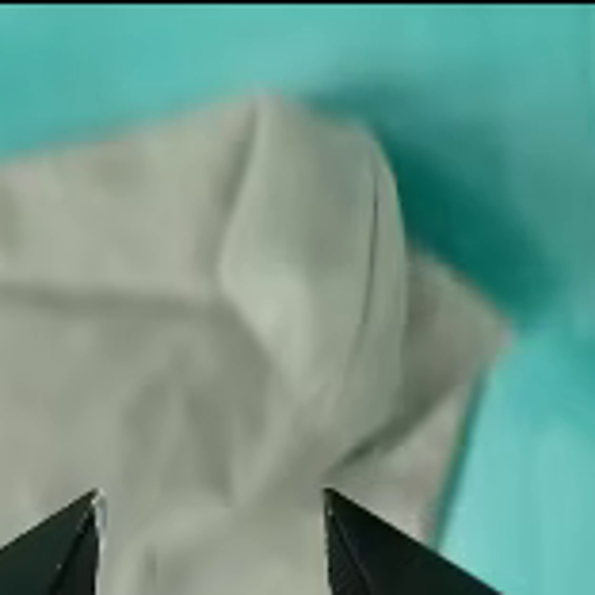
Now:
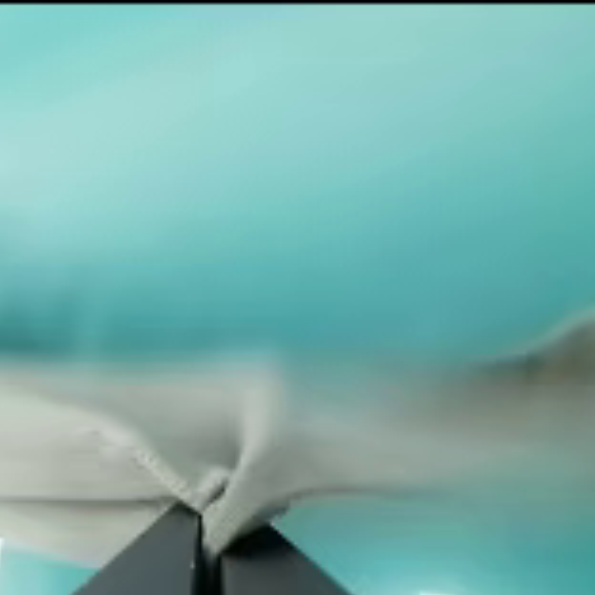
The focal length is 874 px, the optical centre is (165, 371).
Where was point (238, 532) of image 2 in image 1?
on the gripper
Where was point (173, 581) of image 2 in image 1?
on the gripper
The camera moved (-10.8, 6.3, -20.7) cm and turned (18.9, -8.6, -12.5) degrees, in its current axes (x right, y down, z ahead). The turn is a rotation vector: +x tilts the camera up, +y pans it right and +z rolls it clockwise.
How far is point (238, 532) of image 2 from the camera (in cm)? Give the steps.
Same point in image 1: it moves with the camera, so can't triangulate
Estimated depth ≈ 14.3 cm
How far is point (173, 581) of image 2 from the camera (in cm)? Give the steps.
Same point in image 1: it moves with the camera, so can't triangulate
Estimated depth ≈ 12.4 cm
